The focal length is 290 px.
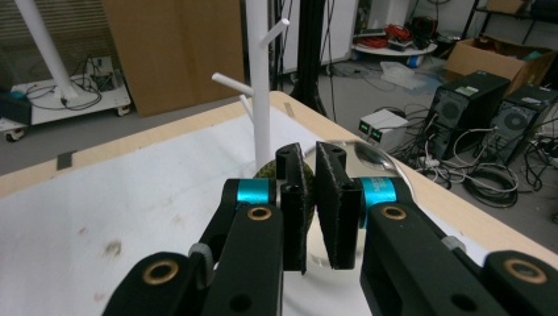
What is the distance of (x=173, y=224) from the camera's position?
343mm

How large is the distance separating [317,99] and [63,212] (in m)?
1.230

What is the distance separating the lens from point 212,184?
398 millimetres

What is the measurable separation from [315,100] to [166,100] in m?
1.034

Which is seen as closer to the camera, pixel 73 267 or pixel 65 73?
pixel 73 267

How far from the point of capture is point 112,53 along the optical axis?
2149 mm

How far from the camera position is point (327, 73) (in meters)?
2.442

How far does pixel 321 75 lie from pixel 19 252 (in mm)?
2335

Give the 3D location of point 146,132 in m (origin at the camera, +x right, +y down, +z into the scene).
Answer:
(-0.249, -0.048, 0.538)

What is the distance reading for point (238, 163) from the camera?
435mm

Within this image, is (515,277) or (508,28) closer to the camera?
(515,277)

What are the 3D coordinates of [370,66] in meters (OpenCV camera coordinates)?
(0.833, -0.827, 2.591)

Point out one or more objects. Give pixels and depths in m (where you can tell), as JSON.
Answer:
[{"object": "white branched post", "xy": [261, 79], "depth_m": 0.306}, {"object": "cord", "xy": [273, 170]}]

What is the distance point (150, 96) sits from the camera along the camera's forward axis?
1827mm

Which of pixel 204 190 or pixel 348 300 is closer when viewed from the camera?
pixel 348 300

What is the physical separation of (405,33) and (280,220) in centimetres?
291.5

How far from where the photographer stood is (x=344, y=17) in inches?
85.39

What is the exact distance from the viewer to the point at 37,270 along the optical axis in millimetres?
295
